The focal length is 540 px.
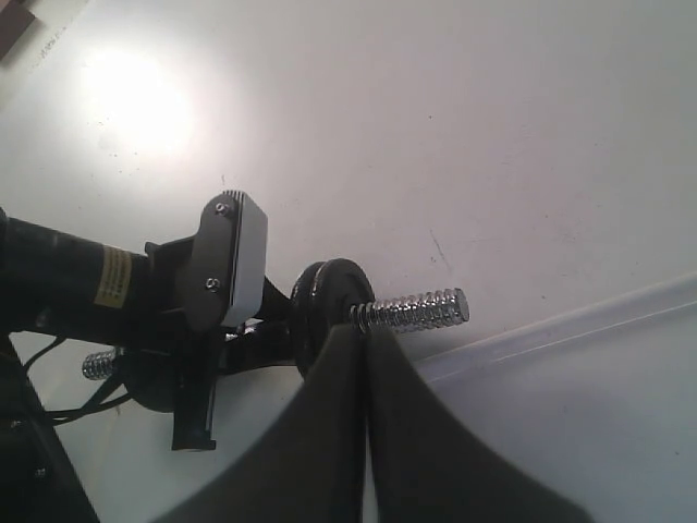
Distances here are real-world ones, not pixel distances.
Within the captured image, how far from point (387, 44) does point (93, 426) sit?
486 mm

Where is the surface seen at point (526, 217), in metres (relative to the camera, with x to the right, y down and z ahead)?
(0.138, -0.015, 0.415)

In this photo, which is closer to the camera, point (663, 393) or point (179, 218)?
point (663, 393)

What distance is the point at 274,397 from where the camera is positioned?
1.452 feet

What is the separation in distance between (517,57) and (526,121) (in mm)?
75

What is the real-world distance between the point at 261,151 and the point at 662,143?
0.38m

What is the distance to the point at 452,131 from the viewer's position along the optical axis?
0.49m

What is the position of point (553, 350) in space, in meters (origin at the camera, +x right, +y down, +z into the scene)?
(0.138, 0.076, 0.361)

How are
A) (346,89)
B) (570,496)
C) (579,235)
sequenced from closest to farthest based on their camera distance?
1. (570,496)
2. (579,235)
3. (346,89)

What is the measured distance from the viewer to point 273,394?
44.4 centimetres

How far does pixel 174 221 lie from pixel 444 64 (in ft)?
1.09

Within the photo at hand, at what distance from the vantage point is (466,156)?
18.38 inches

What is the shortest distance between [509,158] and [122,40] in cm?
66.4

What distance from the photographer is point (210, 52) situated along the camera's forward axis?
2.337 feet

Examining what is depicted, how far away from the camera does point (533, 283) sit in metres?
0.39

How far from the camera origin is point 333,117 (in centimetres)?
56.2

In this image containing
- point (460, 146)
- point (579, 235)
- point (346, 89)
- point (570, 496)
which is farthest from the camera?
point (346, 89)

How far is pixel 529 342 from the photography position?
37.0 centimetres

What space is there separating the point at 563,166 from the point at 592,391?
0.567ft

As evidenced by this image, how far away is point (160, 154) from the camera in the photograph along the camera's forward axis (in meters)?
0.66

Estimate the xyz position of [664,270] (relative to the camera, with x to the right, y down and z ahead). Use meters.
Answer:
(0.208, 0.022, 0.354)

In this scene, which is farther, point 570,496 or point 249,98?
point 249,98

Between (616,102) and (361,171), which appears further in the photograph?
(361,171)
